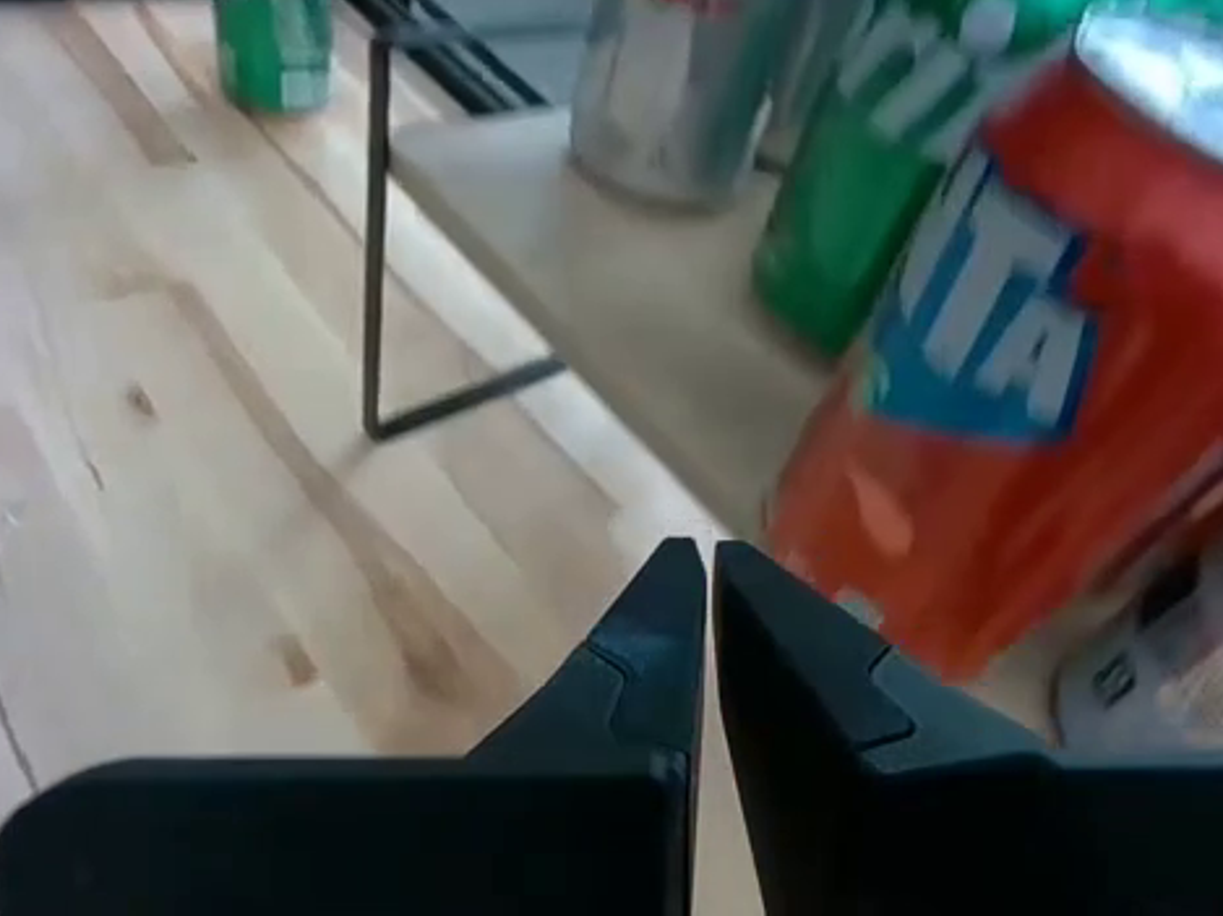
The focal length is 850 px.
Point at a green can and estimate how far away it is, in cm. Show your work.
Position in the image: (280, 56)
Endpoints: (217, 45), (329, 45)
Size in the image = 329 - 217 = 112 px
Actual size ≈ 6.4 cm
Depth = focal length * actual size / size in the image = 850 * 6.4 / 112 = 48.6 cm
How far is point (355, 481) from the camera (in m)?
0.363
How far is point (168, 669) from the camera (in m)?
0.291
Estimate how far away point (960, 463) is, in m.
0.142
